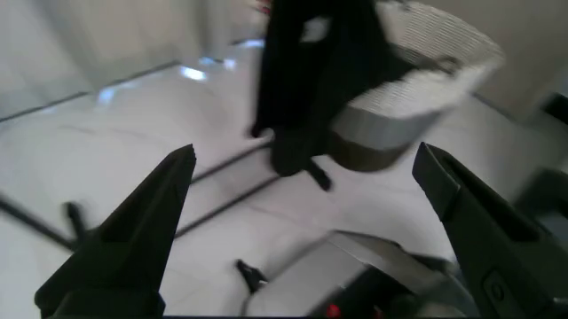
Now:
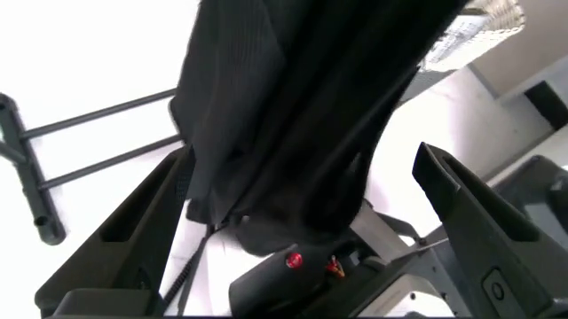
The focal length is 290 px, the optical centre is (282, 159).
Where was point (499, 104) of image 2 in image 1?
[520, 126]
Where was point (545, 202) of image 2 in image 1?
[560, 213]
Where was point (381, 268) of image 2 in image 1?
[409, 303]
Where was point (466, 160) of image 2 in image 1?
[500, 187]
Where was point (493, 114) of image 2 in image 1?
[516, 136]
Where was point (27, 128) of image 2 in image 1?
[90, 227]
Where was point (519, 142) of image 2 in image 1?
[555, 158]
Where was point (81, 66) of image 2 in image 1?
[130, 168]
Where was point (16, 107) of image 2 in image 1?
[82, 211]
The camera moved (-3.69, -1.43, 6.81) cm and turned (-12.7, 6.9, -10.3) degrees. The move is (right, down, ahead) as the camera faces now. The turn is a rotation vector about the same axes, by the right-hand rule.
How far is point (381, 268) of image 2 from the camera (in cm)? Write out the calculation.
In image 1: (409, 303)
Lens distortion: small
With the camera's turn undone = (409, 303) rotated by (12.7, -6.9, 10.3) degrees = (342, 241)
Shift in x = 342 − 381 = -39 px
Pixels from centre = 342 − 282 = 60 px
Depth = (focal length × move right − pixels from centre × move ahead) / shift = (290 × (-3.69) − 60 × 6.81) / (-39) = (-1070.1 − 408.6) / (-39) = -1478.7 / (-39) = 37.9 cm
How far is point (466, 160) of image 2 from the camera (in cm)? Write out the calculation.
In image 1: (500, 187)
Lens distortion: small
With the camera's turn undone = (500, 187) rotated by (12.7, -6.9, 10.3) degrees = (446, 156)
Shift in x = 446 − 466 = -20 px
Pixels from centre = 446 − 282 = 164 px
Depth = (focal length × move right − pixels from centre × move ahead) / shift = (290 × (-3.69) − 164 × 6.81) / (-20) = (-1070.1 − 1116.84) / (-20) = -2186.94 / (-20) = 109.3 cm
